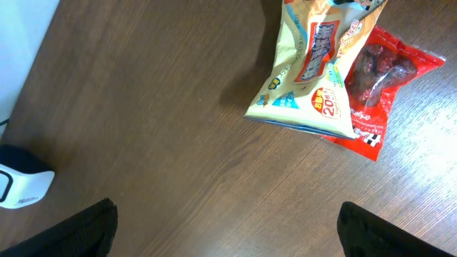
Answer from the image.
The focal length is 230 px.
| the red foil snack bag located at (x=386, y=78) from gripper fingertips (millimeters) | 293 |
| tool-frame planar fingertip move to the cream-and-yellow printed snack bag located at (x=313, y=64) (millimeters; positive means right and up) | [+106, +24] |
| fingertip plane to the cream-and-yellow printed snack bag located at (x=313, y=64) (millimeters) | 221 |
